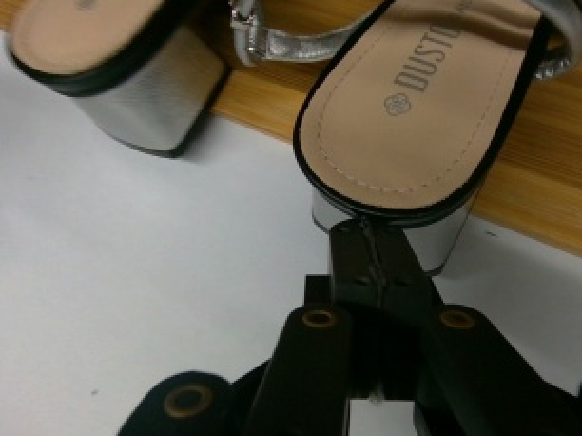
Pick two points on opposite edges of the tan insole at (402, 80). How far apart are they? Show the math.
Real span ≈ 4.9 cm
Endpoints: (351, 50), (492, 134)
Apparent span = √((492 − 351)² + (134 − 50)²) = 164 px
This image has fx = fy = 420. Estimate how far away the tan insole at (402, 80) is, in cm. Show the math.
Distance from the camera = focal length × real span / apparent span = 420 × 4.9 / 164 = 12.5 cm
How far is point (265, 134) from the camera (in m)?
0.18
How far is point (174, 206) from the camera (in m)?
0.18
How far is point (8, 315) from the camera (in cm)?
18.8
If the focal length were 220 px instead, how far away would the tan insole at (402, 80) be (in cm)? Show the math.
Distance from the camera = focal length × real span / apparent span = 220 × 4.9 / 164 = 6.6 cm
